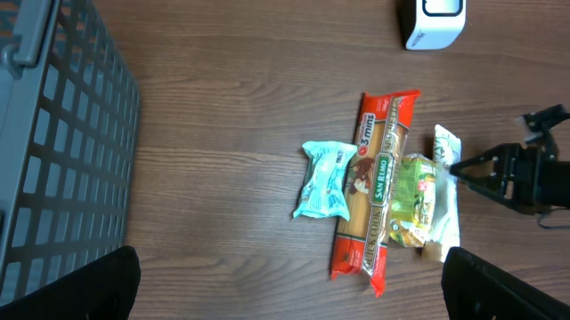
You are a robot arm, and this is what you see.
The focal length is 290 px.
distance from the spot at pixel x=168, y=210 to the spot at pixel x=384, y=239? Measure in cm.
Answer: 31.5 cm or so.
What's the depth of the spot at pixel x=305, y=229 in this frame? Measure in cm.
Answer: Estimated at 44.4 cm.
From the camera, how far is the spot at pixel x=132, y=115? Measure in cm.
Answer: Looks like 40.2 cm.
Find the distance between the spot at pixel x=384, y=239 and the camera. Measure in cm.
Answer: Approximately 39.7 cm.
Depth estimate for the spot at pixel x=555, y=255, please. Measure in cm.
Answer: Looks like 47.5 cm.
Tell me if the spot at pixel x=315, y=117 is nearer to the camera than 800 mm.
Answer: yep
